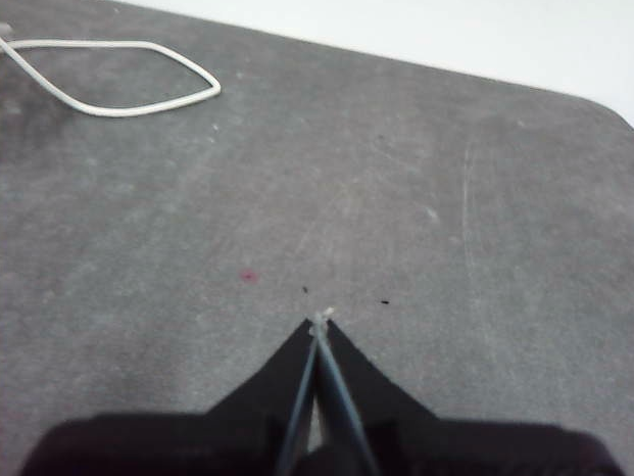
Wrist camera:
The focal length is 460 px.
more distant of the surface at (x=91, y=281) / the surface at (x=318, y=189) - the surface at (x=318, y=189)
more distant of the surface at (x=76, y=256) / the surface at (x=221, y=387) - the surface at (x=76, y=256)
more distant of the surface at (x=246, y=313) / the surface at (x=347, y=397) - the surface at (x=246, y=313)
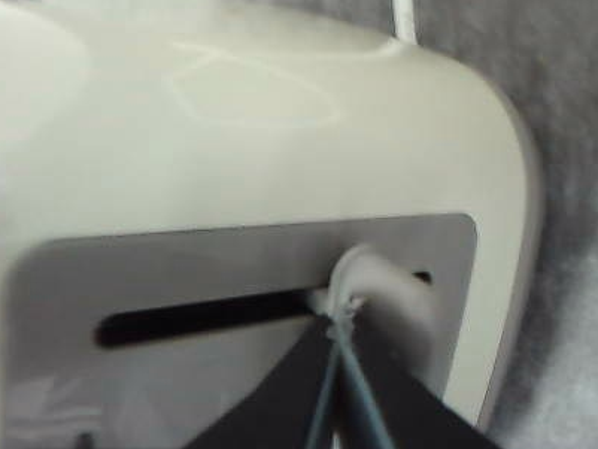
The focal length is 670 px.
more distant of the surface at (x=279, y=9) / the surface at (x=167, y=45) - the surface at (x=279, y=9)
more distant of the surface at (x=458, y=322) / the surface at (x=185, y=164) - the surface at (x=458, y=322)
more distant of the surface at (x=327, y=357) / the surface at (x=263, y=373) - the surface at (x=263, y=373)
